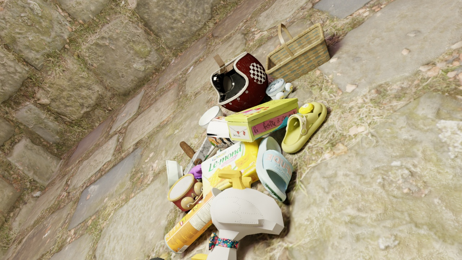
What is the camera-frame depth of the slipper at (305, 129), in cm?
100.2
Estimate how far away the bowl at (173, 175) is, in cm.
130.7
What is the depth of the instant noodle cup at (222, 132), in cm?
120.6
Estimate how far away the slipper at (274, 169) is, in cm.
93.3
